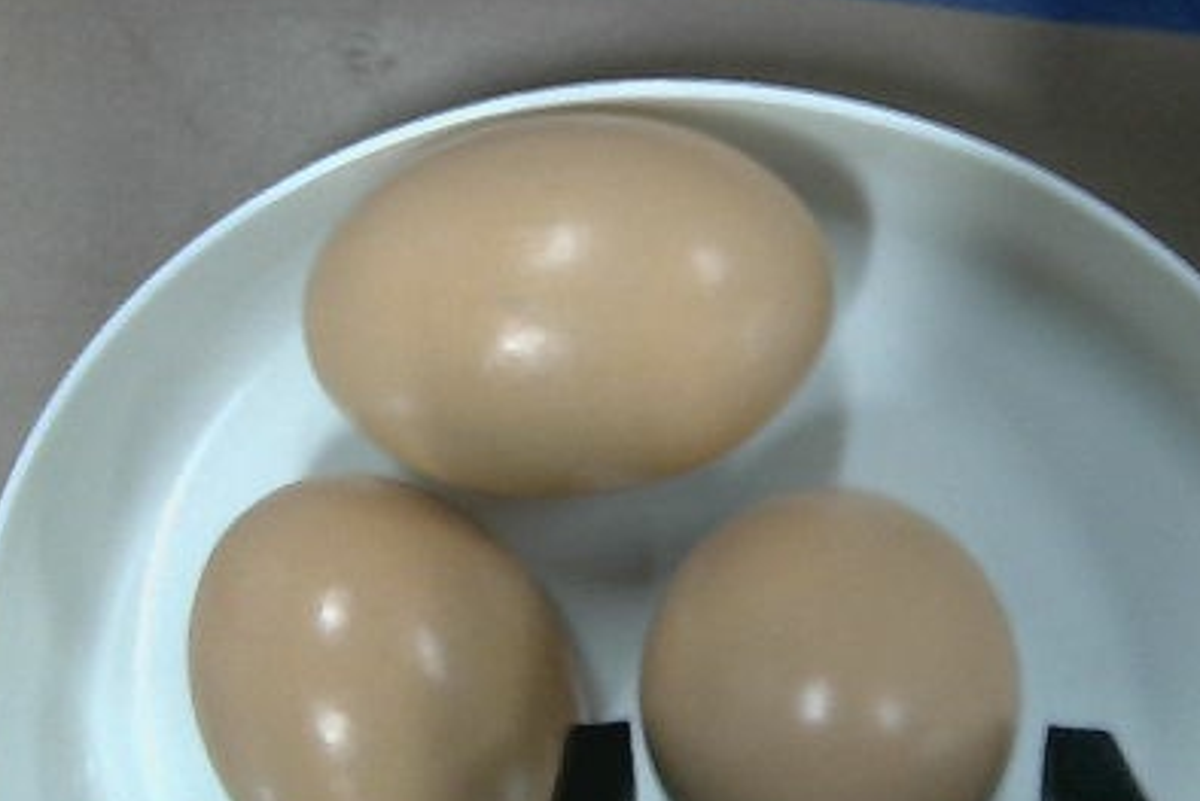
From this photo, how wide is the brown egg at (574, 306) (meters)?
Looks like 0.041 m.
real length of the brown egg at (574, 306) (meters)?
Estimated 0.058 m.
depth of the white plate
(Unit: meters)
Approximately 0.176 m.
The brown egg at (574, 306) is how far from the camera (meters)?
0.146 m from the camera.
